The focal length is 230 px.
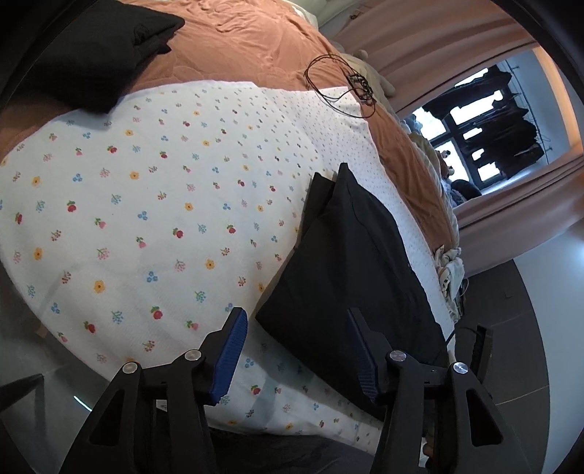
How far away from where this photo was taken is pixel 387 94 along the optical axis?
1.199 metres

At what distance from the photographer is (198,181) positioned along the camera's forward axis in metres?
0.164

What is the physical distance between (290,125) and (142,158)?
0.278m

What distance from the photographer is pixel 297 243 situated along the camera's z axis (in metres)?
0.234

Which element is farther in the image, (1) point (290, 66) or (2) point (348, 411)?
(1) point (290, 66)

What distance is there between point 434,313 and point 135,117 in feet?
2.850

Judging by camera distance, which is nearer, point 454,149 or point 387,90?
point 387,90

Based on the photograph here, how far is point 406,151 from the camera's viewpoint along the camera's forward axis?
0.791 m

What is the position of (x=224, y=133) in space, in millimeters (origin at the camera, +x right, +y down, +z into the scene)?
(-74, -129, 207)

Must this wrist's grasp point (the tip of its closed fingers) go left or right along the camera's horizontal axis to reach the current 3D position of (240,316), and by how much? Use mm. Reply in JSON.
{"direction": "left", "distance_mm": 26}

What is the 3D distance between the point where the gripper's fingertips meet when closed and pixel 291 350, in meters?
0.054

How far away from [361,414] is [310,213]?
0.251 meters

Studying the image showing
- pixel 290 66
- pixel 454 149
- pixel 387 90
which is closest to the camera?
pixel 290 66

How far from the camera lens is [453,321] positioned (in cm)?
92.8

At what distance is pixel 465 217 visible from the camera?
4.740ft

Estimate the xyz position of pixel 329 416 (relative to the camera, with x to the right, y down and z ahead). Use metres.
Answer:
(0.034, 0.157, 0.175)

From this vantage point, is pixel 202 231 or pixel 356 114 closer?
pixel 202 231

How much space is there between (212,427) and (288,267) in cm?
14.4

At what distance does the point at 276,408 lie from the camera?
0.144 metres

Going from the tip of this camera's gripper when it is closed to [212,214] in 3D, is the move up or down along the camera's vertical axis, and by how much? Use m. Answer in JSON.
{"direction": "up", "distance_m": 0.066}

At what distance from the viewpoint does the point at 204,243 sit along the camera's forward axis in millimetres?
151

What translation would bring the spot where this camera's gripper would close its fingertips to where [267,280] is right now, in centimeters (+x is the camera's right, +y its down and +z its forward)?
(-2.2, -1.3, 5.5)

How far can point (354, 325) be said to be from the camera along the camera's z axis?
3.93 inches

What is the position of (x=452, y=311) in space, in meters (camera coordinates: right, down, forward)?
(0.790, 0.283, 0.900)

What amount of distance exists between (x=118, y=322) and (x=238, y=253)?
10.3 cm

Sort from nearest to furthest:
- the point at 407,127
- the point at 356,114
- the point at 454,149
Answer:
the point at 356,114 → the point at 407,127 → the point at 454,149

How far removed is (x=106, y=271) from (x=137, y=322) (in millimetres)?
34
